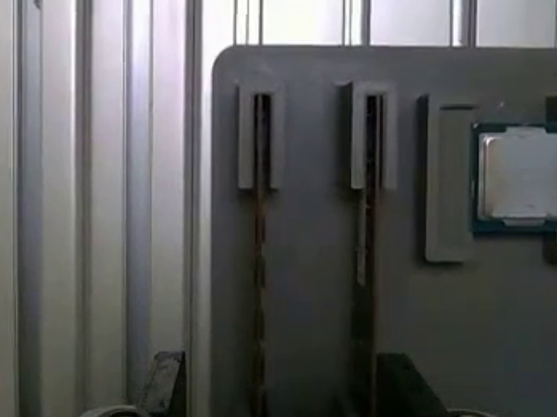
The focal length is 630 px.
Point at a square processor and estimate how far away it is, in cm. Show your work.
Pixel: (521, 182)
Opposite edges: (524, 125), (524, 230)
Size in pixels = 230 - 125 = 105 px
True size ~ 3.6 cm
Depth = focal length * true size / size in pixels = 630 * 3.6 / 105 = 21.6 cm
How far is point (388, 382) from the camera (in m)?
0.130
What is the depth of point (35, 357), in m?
0.230
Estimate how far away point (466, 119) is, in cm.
21.4
